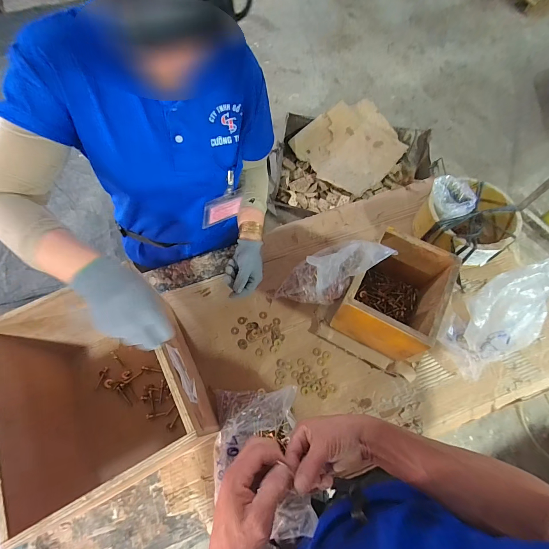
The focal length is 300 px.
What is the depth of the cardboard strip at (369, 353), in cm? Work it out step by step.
Endpoints: (316, 329), (416, 376)
Real size ≈ 25.5 cm
Size in the image = sqrt((416 - 316)^2 + (376 - 329)^2) = 110 px
Distance = focal length * real size / size in the image = 300 * 25.5 / 110 = 69.5 cm
